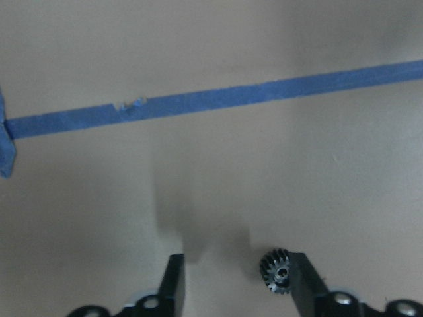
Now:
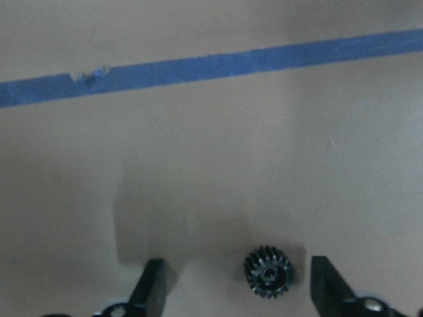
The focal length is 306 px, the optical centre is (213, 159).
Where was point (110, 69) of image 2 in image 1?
[147, 99]
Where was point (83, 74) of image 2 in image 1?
[125, 104]
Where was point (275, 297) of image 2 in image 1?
[288, 293]
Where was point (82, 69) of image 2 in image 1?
[123, 100]
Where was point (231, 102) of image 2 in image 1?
[249, 126]
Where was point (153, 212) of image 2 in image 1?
[182, 220]
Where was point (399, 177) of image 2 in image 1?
[393, 188]
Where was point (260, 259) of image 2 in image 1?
[274, 260]
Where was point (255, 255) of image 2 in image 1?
[270, 257]
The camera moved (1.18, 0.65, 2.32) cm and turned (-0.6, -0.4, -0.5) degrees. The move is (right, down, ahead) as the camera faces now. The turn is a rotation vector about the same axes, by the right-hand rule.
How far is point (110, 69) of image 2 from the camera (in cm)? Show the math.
Same point in image 1: (147, 99)
Lens distortion: small
Without the rotation = (147, 99) rotated by (0.6, 0.4, 0.5) degrees = (150, 95)
Disparity in x = 150 − 110 = 40 px
Pixels from centre = 150 − 213 = -63 px
Depth = (focal length × move right − pixels from centre × move ahead) / disparity = (306 × 1.18 − (-63) × 2.32) / 40 = (361.08 − (-146.16)) / 40 = 507.24 / 40 = 12.7 cm
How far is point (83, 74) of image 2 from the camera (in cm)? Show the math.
Same point in image 1: (125, 104)
Lens distortion: small
Without the rotation = (125, 104) rotated by (0.6, 0.4, 0.5) degrees = (128, 100)
Disparity in x = 128 − 83 = 45 px
Pixels from centre = 128 − 213 = -85 px
Depth = (focal length × move right − pixels from centre × move ahead) / disparity = (306 × 1.18 − (-85) × 2.32) / 45 = (361.08 − (-197.2)) / 45 = 558.28 / 45 = 12.4 cm
